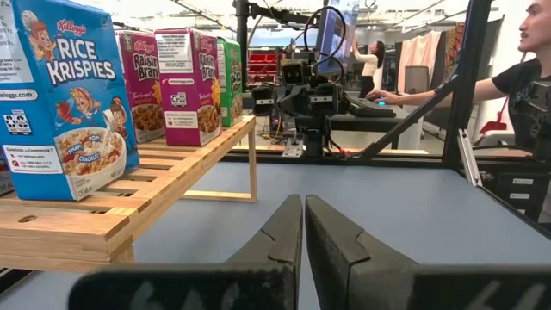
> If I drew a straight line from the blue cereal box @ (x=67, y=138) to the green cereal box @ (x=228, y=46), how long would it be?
Roughly 26.6 centimetres
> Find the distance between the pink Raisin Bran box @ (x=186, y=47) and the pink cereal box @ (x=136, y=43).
Roughly 7.3 centimetres
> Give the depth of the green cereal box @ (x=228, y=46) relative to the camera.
Roughly 38.6 centimetres
